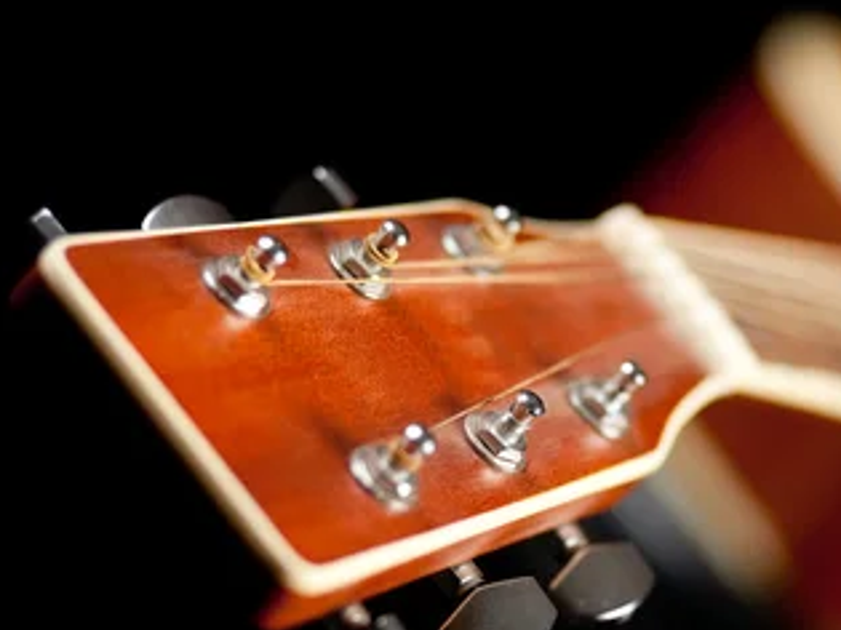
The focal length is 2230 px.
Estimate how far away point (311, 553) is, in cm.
35.5
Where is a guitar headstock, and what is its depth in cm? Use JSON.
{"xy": [396, 377], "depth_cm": 39.8}
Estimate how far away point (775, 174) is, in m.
0.797
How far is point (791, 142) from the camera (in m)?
0.790
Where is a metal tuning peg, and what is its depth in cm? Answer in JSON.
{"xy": [492, 620], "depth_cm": 38.2}
